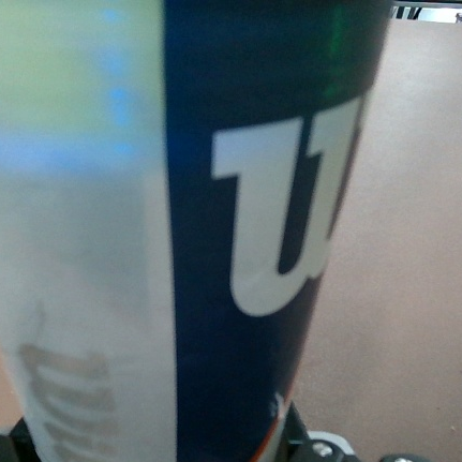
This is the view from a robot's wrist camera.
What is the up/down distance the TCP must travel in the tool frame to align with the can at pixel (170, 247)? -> Up 73 mm
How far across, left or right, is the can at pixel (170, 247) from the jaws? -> Right 7 mm
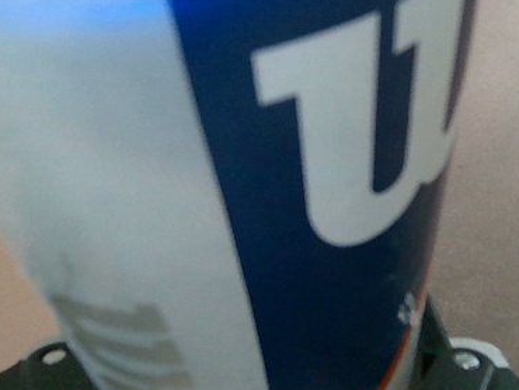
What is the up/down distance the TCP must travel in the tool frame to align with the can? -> Up 78 mm
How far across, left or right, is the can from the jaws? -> Right 6 mm
